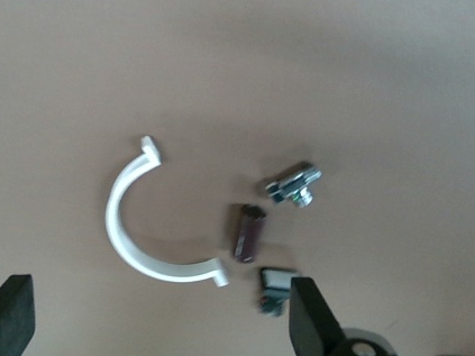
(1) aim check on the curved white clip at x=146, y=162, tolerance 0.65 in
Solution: no
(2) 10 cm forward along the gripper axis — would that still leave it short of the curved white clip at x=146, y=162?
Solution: yes
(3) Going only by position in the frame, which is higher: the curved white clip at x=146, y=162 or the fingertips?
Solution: the curved white clip at x=146, y=162
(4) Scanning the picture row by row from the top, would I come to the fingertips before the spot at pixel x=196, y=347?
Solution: yes
